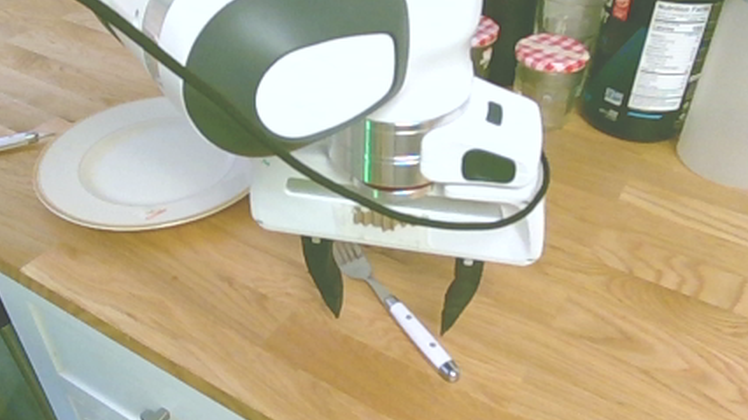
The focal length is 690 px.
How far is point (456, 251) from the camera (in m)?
0.458
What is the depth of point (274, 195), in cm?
46.3
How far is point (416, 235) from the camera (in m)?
0.457
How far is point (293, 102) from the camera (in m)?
0.299
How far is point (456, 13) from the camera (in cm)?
33.8
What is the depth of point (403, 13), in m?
0.308
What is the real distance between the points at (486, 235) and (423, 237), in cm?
4.1
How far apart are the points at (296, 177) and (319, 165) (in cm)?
2.3
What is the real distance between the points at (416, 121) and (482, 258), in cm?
12.9
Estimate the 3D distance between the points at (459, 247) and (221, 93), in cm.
22.1
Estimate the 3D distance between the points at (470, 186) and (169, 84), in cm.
18.5
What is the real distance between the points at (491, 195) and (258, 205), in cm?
16.0
